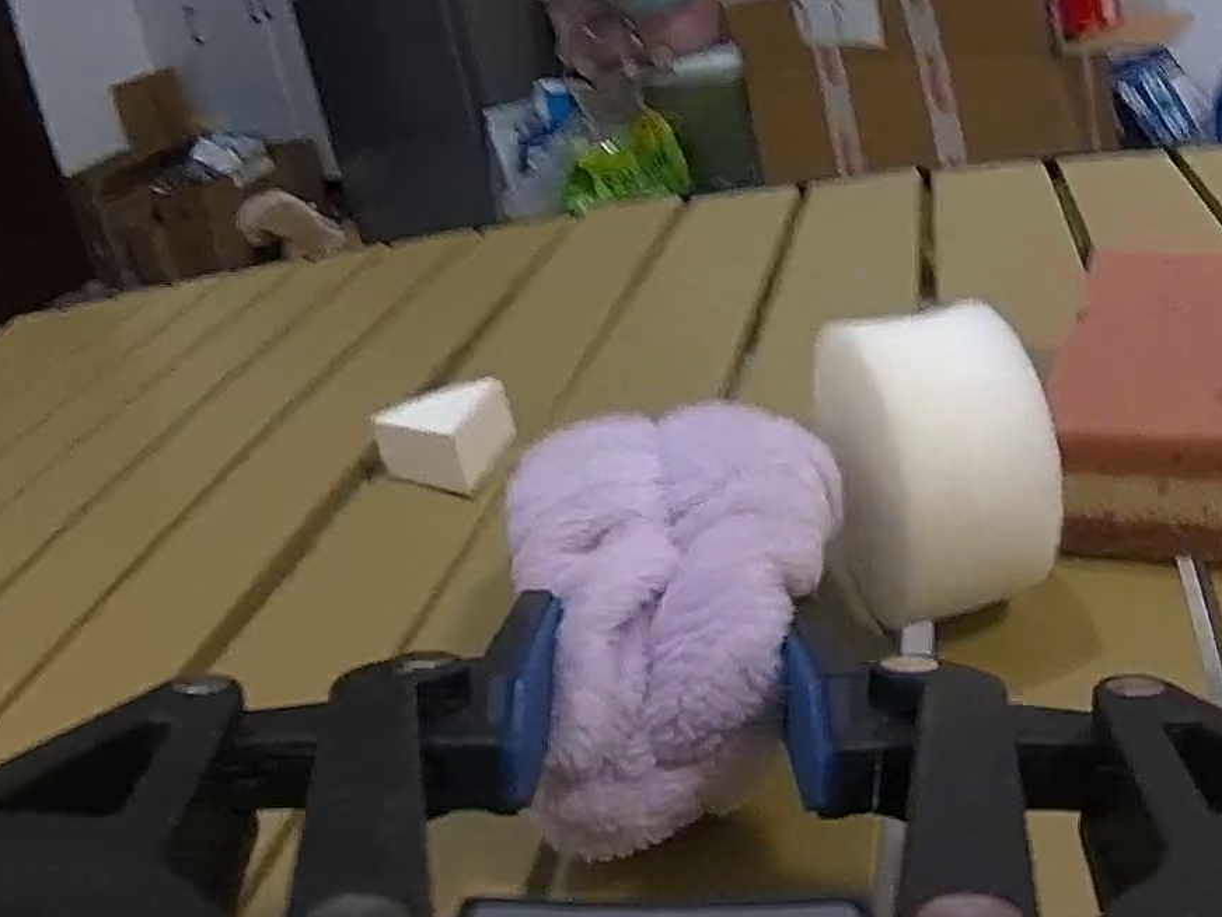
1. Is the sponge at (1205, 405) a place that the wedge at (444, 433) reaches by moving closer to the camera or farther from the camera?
closer
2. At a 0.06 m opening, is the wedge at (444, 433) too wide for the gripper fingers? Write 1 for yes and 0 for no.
0
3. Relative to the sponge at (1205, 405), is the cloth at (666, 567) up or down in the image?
down
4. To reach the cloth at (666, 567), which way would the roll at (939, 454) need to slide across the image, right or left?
left
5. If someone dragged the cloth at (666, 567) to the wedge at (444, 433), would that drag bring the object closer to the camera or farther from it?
farther
